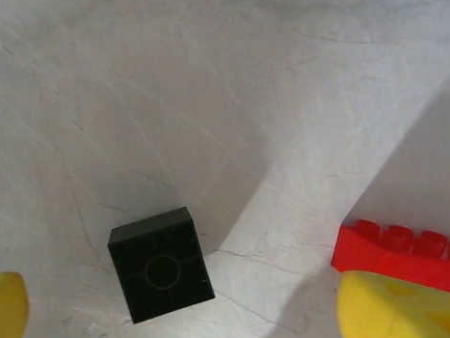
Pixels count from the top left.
<question>After mirroring the image left-to-right, would the red studded brick at (410, 248) sit to the left or right of the small black cube at (161, 263)?</question>
<answer>left</answer>
<question>Sweeping across the picture rightward, which of the small black cube at (161, 263) or the red studded brick at (410, 248) gets touched last?</question>
<answer>the red studded brick</answer>
